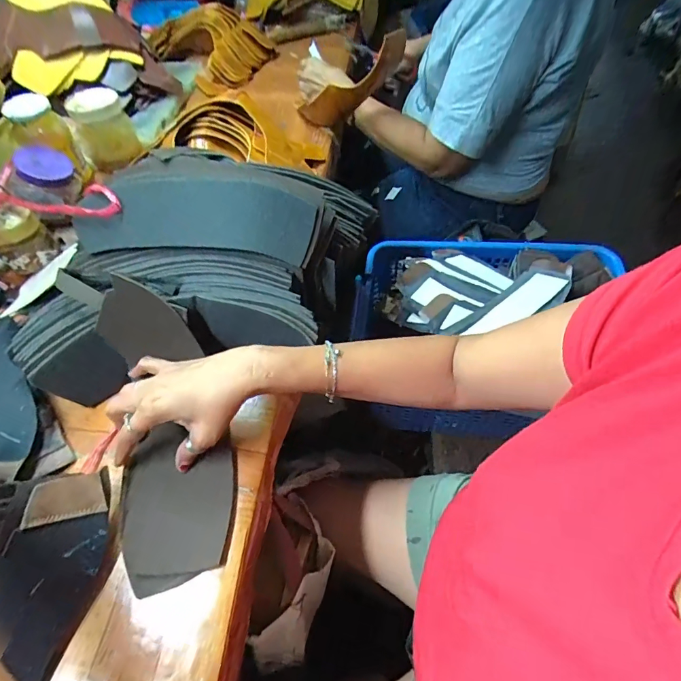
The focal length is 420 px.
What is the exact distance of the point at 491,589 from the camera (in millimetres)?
247

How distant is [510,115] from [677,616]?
0.66 m

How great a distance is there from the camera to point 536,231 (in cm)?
132.9

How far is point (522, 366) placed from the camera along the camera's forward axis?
34.1cm

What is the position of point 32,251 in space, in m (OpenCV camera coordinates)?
(-0.418, -0.120, 0.567)

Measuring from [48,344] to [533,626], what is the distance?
1.562ft

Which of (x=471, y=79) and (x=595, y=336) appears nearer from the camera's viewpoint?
(x=595, y=336)

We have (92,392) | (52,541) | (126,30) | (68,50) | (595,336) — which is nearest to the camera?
(595,336)

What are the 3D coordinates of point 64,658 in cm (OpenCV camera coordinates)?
(-21.8, 25.1, 33.0)

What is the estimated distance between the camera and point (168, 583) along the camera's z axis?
0.36m

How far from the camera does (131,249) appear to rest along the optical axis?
19.17 inches

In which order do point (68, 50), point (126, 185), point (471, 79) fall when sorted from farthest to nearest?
point (68, 50), point (471, 79), point (126, 185)

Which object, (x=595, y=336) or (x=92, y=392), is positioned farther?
(x=92, y=392)

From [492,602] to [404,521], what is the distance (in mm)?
361

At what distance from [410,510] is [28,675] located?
422mm

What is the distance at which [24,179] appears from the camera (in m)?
0.59

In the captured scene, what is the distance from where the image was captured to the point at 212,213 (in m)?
0.47

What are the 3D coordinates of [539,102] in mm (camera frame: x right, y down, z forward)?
(310, -370, 649)

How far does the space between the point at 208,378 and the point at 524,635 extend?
0.941 ft

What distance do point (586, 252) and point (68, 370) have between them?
2.452ft

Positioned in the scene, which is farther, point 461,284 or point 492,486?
point 461,284

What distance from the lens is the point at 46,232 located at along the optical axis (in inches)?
22.66

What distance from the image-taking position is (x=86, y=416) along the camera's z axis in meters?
0.45
